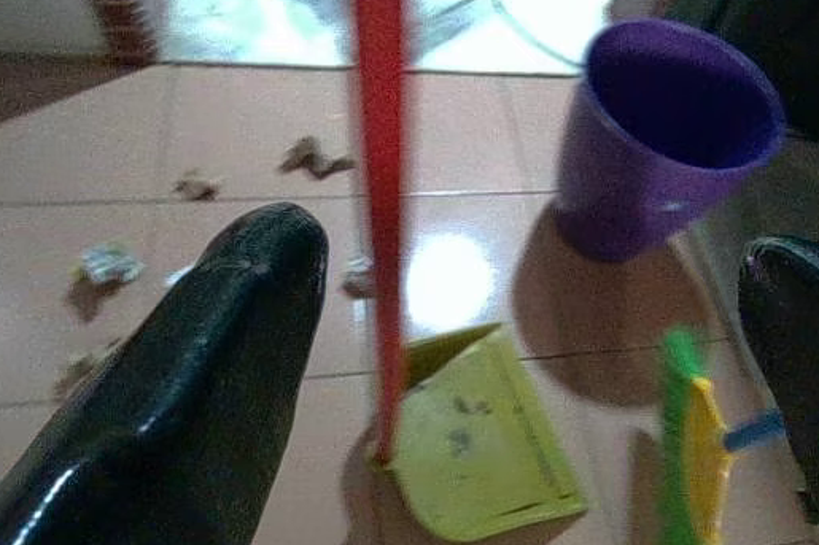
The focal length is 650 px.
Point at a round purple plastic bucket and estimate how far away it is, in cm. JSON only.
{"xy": [630, 185], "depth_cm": 82.1}
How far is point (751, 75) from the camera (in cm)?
88.3
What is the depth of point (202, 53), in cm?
106.5
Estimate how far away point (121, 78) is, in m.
1.011
